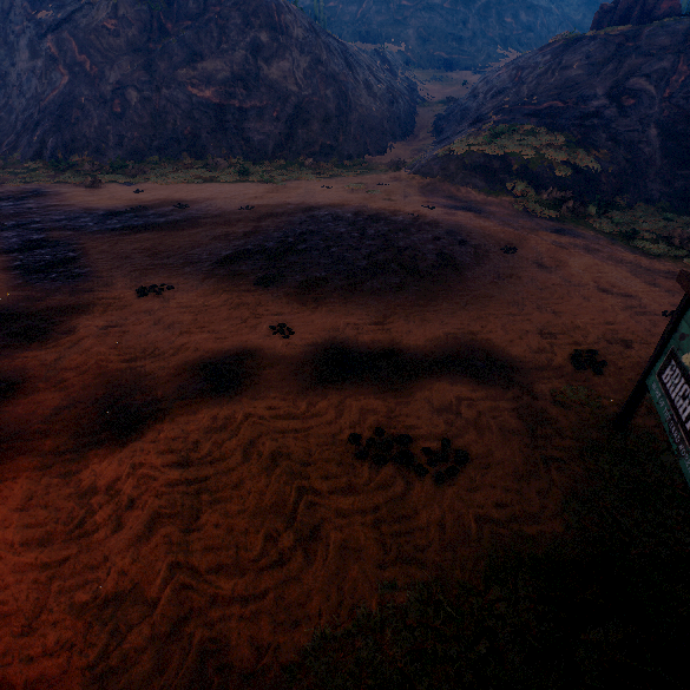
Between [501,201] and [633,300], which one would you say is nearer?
[633,300]

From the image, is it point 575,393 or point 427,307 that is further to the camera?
point 427,307

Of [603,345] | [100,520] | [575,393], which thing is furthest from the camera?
[603,345]

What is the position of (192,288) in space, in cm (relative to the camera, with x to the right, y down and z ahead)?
(-357, -134, 883)

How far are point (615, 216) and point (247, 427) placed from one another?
17538 mm

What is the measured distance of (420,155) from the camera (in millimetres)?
25421

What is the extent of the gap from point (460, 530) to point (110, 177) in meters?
22.0

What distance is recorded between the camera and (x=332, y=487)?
4.39 meters

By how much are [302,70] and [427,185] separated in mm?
13796

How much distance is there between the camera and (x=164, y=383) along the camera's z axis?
18.8ft

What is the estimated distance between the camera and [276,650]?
3202 mm

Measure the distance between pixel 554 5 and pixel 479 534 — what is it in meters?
72.6

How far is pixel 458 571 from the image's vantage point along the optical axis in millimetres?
3760

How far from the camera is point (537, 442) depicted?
5.14 metres

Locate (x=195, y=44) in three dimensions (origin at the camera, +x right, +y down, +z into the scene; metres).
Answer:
(-9.55, -19.22, 23.56)

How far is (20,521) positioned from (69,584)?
108 cm

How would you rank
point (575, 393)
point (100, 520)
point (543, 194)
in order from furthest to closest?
point (543, 194) > point (575, 393) > point (100, 520)

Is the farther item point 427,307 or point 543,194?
point 543,194

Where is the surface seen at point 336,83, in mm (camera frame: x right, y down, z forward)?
(-584, -18823, 26580)

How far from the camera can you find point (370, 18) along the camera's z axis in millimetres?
46408

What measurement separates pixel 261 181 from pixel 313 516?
1935 cm

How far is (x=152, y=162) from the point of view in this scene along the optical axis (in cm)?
2165

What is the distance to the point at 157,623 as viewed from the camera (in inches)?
129
